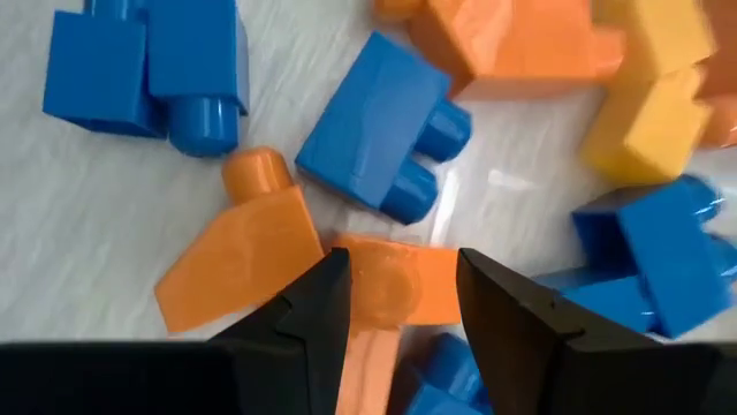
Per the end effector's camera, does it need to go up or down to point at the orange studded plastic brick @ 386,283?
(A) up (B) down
B
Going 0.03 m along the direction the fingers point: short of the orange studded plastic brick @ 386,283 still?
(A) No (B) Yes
A
